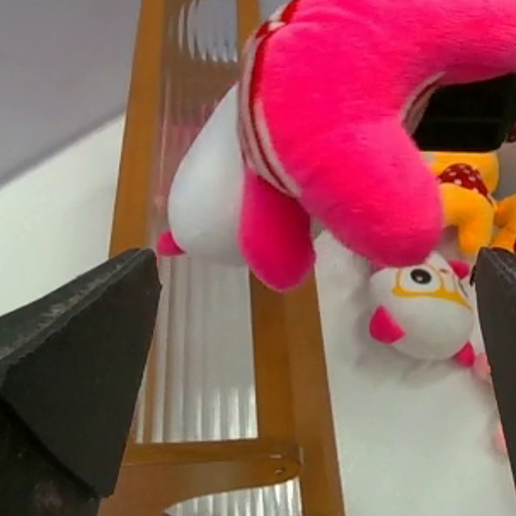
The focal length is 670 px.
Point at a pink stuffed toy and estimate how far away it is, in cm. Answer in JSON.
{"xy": [346, 65], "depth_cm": 21.0}
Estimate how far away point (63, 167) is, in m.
0.812
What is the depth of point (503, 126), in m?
0.315
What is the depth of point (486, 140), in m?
0.324
